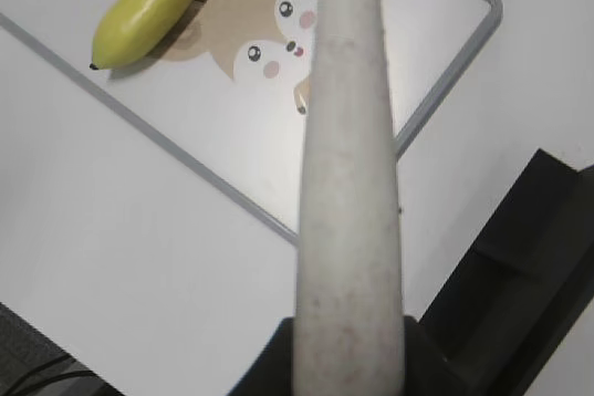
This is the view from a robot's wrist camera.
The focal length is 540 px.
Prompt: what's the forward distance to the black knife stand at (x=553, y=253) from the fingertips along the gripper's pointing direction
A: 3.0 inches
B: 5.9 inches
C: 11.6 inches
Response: B

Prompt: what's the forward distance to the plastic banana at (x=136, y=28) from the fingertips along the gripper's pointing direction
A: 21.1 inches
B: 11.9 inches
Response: B

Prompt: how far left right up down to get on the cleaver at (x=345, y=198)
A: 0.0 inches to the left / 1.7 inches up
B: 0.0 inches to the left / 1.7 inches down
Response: A

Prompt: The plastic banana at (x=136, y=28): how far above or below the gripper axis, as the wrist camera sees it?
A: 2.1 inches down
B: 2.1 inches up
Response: B

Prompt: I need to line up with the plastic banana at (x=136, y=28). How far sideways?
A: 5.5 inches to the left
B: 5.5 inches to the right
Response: A

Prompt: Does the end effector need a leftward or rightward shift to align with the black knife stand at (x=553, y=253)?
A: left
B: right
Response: B

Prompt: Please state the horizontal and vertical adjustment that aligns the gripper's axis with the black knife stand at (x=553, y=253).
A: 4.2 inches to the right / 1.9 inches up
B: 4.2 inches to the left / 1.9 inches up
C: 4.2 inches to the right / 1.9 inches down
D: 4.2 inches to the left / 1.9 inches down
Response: C

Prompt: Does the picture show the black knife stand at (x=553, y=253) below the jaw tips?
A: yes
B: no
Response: B

